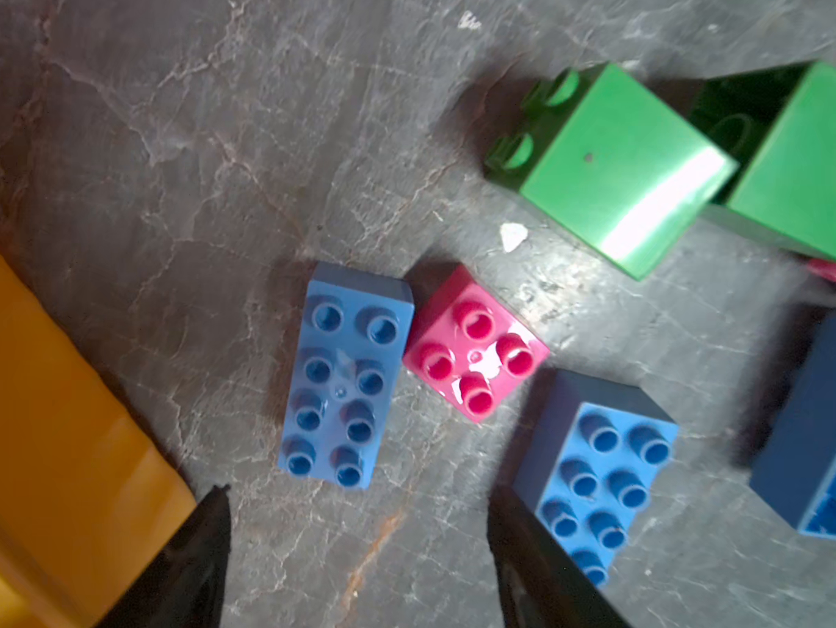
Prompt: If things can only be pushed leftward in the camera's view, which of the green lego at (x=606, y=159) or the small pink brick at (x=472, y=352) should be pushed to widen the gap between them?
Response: the small pink brick

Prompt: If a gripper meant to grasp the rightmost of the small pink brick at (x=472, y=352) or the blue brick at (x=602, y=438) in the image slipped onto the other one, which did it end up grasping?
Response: the small pink brick

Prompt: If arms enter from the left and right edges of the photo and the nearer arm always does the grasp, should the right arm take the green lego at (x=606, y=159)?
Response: yes

